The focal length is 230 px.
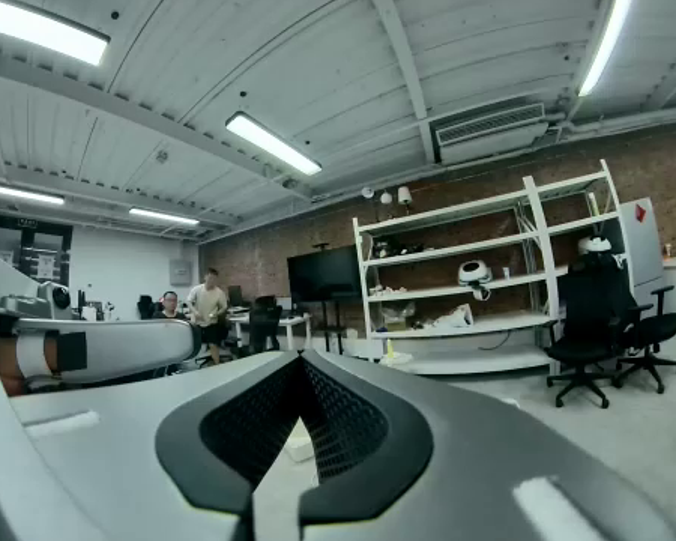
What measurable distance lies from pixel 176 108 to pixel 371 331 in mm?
3099

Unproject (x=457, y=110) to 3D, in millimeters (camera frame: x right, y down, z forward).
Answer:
(1203, -1476, 1762)

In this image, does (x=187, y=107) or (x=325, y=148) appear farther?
(x=325, y=148)

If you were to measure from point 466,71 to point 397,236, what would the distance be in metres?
2.122

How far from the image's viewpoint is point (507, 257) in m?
2.522

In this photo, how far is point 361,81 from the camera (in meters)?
1.561

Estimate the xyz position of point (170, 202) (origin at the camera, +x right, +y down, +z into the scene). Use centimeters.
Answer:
(-288.7, -113.8, 314.1)

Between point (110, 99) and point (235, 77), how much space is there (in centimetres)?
105.9

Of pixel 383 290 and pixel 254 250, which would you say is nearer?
pixel 383 290

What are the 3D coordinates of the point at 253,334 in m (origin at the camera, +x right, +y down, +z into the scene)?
(-1.001, 0.791, 2.580)

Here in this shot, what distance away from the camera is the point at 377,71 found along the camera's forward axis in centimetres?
145.6

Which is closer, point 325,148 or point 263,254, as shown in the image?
point 325,148

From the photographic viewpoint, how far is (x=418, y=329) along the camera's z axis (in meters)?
2.528

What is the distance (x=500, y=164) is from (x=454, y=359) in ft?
8.142

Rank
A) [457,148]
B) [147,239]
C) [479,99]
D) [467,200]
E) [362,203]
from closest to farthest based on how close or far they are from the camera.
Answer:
[479,99] < [457,148] < [467,200] < [362,203] < [147,239]

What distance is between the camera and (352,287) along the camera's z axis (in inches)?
118.19

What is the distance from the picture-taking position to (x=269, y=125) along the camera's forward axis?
6.333 feet

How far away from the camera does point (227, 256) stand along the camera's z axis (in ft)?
15.644

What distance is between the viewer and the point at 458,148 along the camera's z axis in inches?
90.83

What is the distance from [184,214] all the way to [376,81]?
12.018ft

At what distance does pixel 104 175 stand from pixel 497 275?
5.270 m

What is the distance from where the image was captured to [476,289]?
2.131 metres

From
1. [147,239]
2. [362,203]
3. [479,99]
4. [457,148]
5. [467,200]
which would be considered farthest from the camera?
[147,239]
